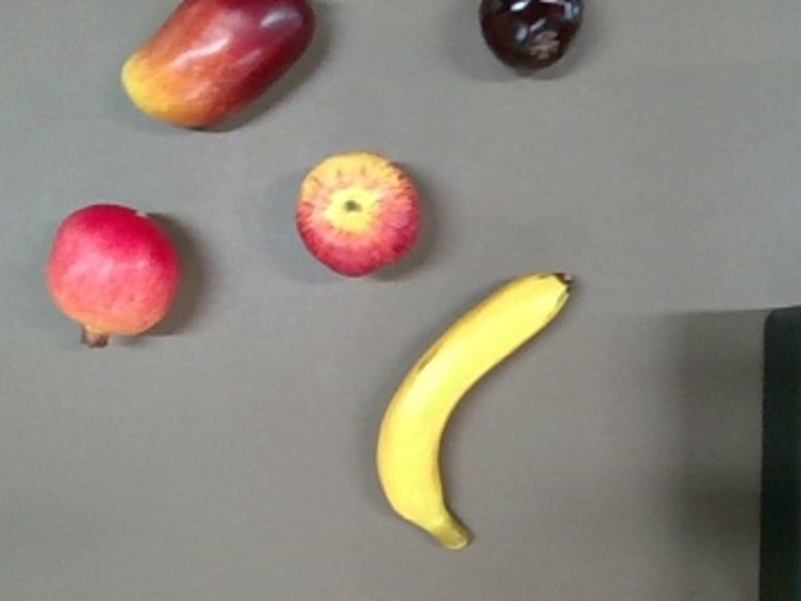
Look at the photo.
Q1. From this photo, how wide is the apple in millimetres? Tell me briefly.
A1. Probably around 71 mm.

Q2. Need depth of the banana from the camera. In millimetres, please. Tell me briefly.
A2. Approximately 548 mm.

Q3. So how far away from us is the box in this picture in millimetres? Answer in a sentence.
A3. It's 526 mm away.

